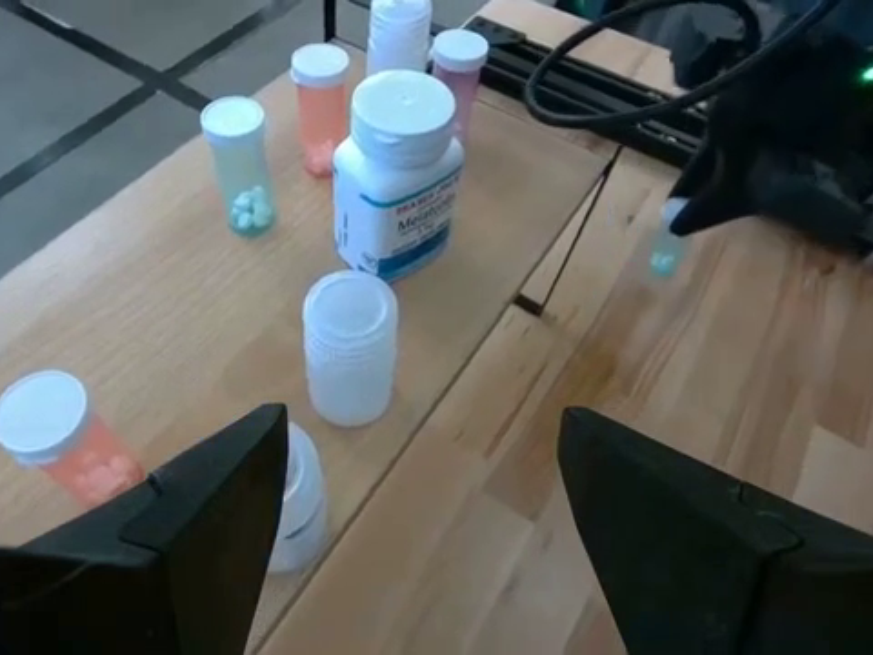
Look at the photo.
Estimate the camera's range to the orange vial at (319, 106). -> 28.1 cm
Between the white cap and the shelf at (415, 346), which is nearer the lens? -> the white cap
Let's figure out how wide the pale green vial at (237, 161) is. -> 2.2 cm
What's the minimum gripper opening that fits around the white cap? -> 3.1 cm
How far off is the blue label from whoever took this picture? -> 25.5 cm
